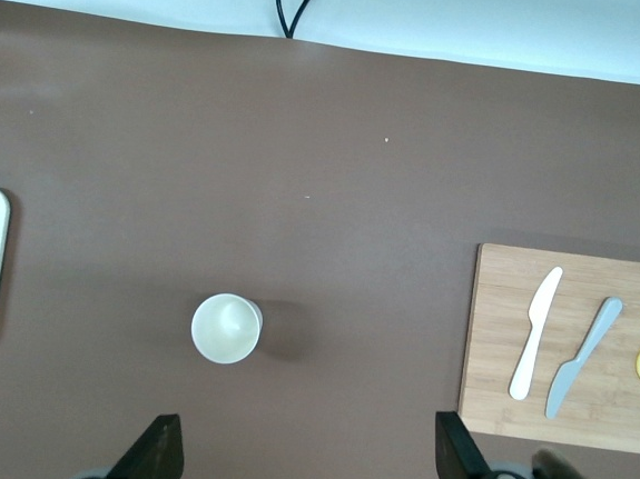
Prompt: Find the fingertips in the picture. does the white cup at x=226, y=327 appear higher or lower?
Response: Higher.

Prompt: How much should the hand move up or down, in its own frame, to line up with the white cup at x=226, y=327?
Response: 68 mm down.

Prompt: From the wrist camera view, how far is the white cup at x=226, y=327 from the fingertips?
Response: Approximately 412 mm.

